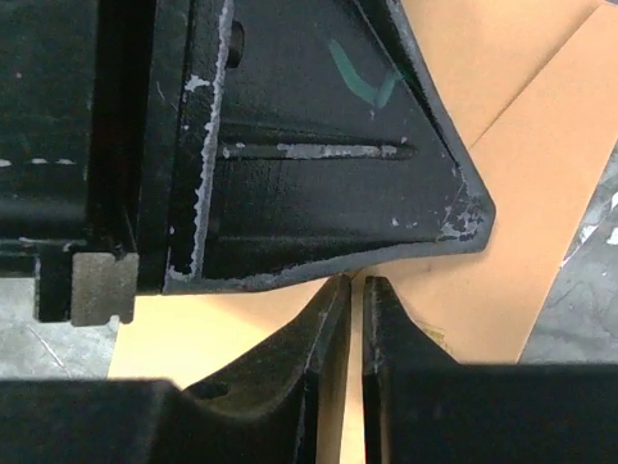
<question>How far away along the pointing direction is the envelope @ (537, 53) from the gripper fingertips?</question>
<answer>4 cm</answer>
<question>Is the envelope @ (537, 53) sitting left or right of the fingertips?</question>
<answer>Right</answer>
